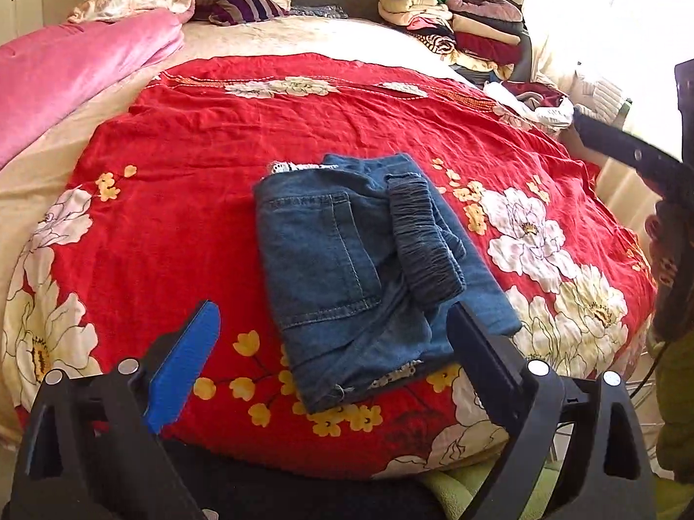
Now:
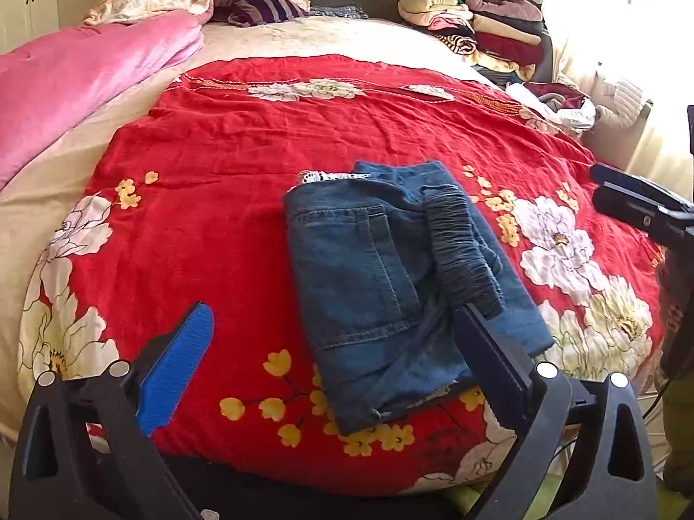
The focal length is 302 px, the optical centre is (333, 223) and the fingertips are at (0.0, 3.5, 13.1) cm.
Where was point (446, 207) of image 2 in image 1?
[408, 193]
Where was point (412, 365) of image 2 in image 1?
[374, 343]
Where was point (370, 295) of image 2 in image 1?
[333, 276]
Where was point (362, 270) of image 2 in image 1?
[325, 253]
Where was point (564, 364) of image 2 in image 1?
[534, 349]
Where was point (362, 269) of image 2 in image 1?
[325, 252]
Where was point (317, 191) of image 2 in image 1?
[285, 180]
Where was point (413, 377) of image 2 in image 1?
[374, 354]
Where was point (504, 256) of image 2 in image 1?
[469, 243]
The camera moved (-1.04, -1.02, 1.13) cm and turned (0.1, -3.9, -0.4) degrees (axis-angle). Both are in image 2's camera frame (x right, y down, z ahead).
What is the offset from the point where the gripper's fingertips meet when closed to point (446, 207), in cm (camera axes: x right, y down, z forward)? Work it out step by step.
Same point in image 1: (408, 193)
Lens distortion: too large to triangulate
Depth by eye: about 21.1 cm
Right of the camera: about 8.3 cm
Down from the camera: about -1.2 cm
From the fingertips = (right, down, depth) - fingertips = (8.3, -1.2, 21.1) - (0.0, 3.5, 13.1) = (8.3, -4.7, 8.0) cm
Would the fingertips close on that exact spot? no
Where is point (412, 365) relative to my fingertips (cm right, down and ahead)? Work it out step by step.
Same point in image 1: (374, 343)
Lens distortion: too large to triangulate
Depth by eye: about 16.0 cm
Right of the camera: about 4.7 cm
Down from the camera: about 8.4 cm
From the fingertips = (right, down, depth) - fingertips = (4.7, 8.4, 16.0) - (0.0, 3.5, 13.1) = (4.7, 4.9, 2.9) cm
Would the fingertips close on that exact spot? no
